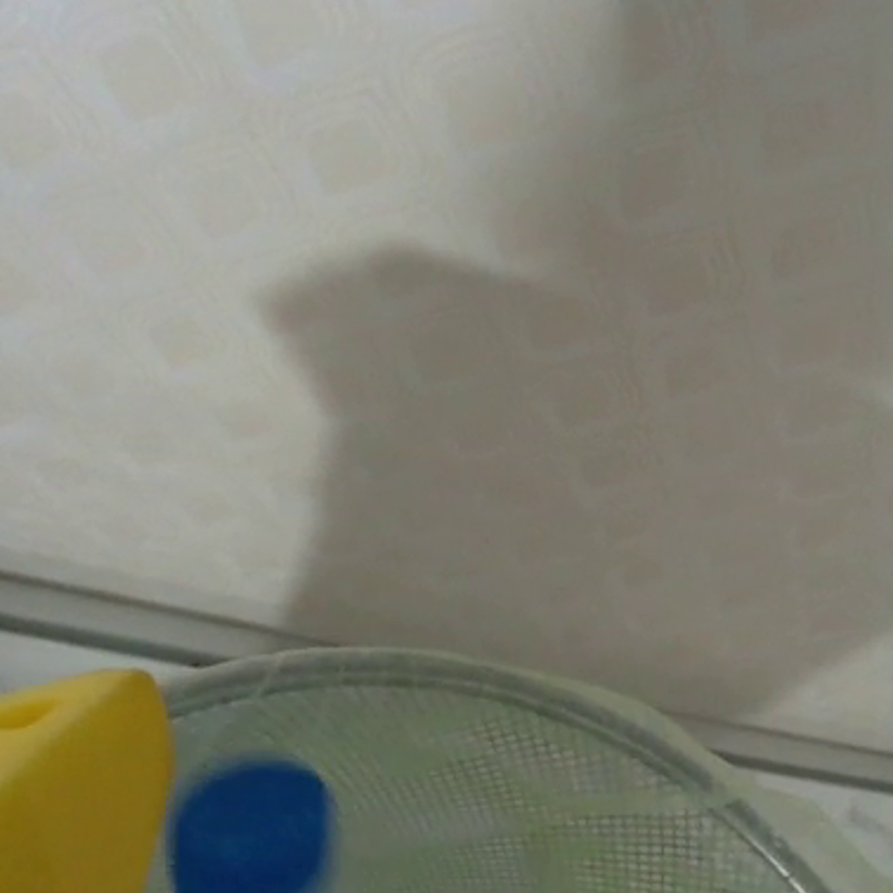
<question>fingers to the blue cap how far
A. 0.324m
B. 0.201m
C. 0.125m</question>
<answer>C</answer>
